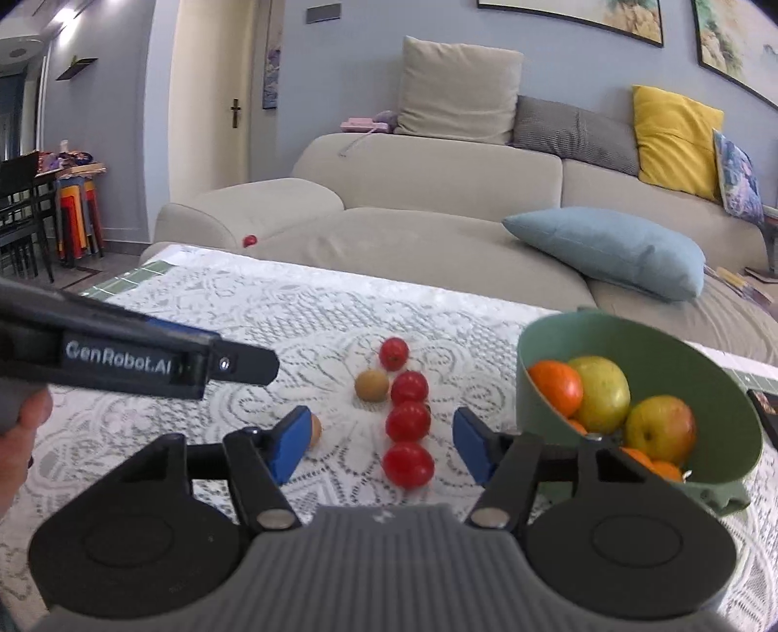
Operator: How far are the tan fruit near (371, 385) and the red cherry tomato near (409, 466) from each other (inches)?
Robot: approximately 3.6 inches
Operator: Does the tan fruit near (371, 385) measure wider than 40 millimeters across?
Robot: no
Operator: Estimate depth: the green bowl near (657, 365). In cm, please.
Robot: approximately 25.0 centimeters
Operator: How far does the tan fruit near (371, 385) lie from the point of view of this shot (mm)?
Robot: approximately 286 millimeters
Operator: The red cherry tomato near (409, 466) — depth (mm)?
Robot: approximately 206 millimeters
